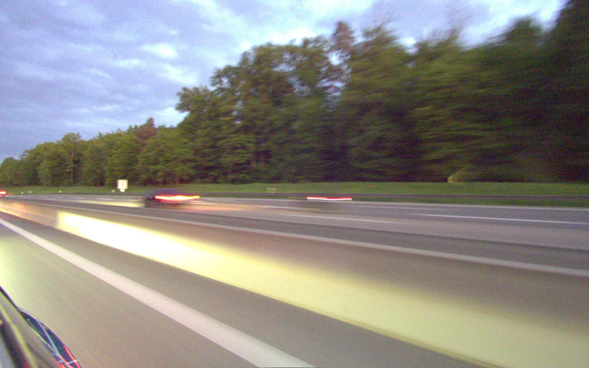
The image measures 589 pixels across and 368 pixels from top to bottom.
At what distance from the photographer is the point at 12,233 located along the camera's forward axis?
1051 centimetres

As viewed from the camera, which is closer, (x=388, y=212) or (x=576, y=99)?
(x=388, y=212)

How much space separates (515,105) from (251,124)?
46.5 metres

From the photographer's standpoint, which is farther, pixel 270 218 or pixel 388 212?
pixel 388 212

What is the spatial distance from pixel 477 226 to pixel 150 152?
2760 inches

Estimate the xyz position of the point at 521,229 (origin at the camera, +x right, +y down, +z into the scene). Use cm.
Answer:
(755, 146, 997)

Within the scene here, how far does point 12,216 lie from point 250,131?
48735mm

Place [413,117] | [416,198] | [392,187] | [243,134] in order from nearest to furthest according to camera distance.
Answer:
[416,198], [392,187], [413,117], [243,134]

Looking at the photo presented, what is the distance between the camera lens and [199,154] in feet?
226

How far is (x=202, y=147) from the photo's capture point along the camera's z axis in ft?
224

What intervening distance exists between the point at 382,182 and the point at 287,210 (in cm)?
2473

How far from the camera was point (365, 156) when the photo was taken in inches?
1572

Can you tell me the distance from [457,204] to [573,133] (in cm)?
1543

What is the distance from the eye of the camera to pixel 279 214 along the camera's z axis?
16.2 m

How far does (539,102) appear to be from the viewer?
96.3 ft

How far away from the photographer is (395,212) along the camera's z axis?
1681 cm

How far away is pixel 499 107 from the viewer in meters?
30.9

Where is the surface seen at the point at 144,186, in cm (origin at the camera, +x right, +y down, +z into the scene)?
(-3592, 95, 7578)

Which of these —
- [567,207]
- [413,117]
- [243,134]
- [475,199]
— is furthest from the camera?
[243,134]

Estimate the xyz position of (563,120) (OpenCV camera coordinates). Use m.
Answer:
(27.64, -6.15, 30.95)

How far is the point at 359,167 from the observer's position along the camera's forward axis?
40926 mm

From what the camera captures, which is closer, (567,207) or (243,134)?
(567,207)

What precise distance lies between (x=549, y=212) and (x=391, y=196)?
11901mm
